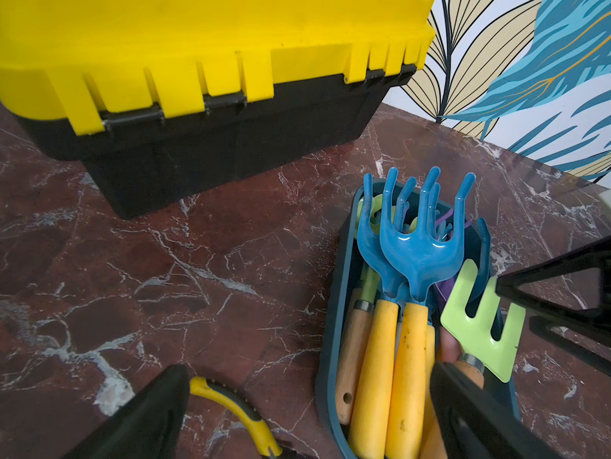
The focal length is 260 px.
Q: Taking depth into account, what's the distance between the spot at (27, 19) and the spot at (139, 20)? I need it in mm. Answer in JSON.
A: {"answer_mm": 42}
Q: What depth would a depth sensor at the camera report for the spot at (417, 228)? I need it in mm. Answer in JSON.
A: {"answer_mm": 220}
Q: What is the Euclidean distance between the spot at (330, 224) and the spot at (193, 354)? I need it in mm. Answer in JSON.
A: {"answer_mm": 190}
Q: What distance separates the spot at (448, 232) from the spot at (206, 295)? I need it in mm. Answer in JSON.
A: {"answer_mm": 247}
